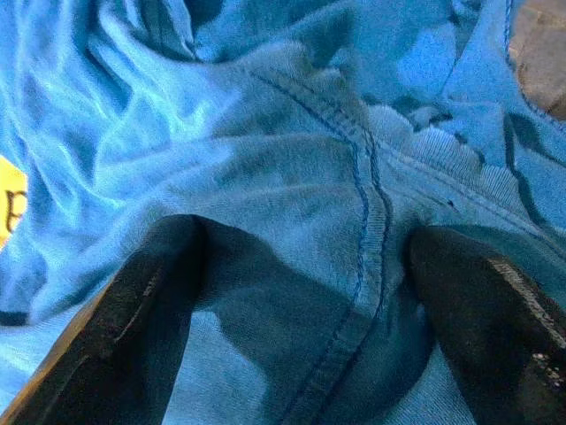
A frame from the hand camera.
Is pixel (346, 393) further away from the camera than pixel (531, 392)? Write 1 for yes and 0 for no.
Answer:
1
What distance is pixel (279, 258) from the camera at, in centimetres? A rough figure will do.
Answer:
10 cm
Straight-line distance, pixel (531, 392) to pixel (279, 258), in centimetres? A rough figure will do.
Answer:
6 cm
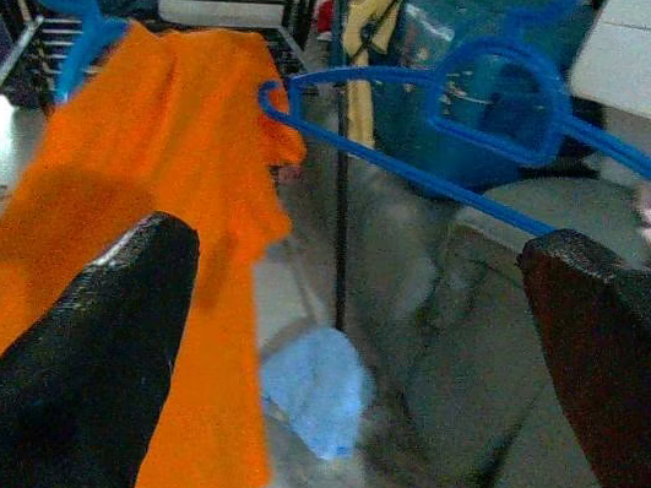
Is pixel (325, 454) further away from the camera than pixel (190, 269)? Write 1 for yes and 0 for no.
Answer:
1
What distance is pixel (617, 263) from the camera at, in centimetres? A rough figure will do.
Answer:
8 cm
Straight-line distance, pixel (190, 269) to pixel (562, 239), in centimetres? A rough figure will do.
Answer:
7 cm
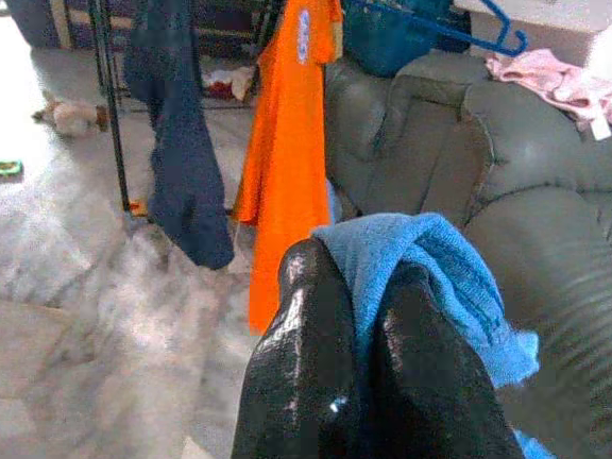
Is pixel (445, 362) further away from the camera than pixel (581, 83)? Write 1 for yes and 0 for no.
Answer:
0
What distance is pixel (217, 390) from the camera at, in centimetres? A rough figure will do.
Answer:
88 cm
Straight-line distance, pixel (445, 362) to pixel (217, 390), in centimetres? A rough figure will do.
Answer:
90 cm
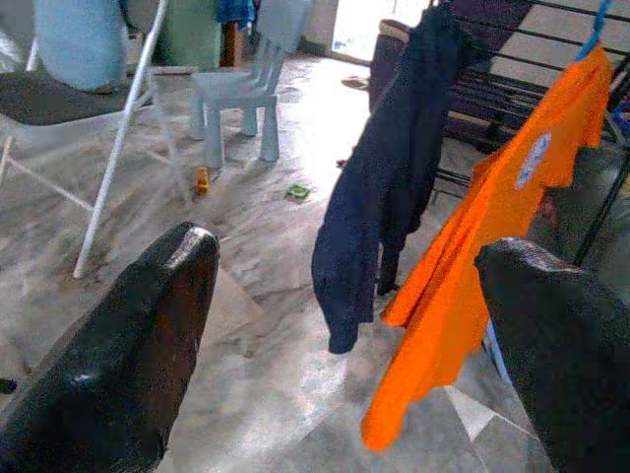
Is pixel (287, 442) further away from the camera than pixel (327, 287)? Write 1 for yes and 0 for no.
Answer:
1
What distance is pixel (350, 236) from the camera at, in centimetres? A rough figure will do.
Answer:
51 cm
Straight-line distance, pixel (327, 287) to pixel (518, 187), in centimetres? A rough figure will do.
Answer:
27 cm
